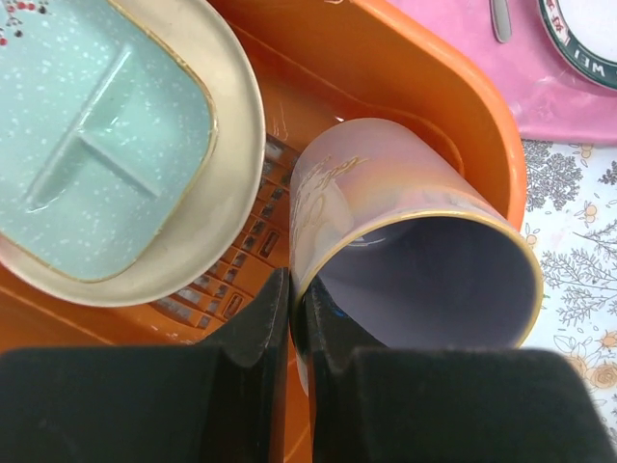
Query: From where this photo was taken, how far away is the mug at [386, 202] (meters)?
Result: Roughly 0.117m.
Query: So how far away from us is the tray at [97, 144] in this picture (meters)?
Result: Roughly 0.205m.
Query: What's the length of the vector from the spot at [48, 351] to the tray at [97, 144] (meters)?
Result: Roughly 0.202m.
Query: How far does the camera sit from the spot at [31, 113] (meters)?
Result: Roughly 0.207m.
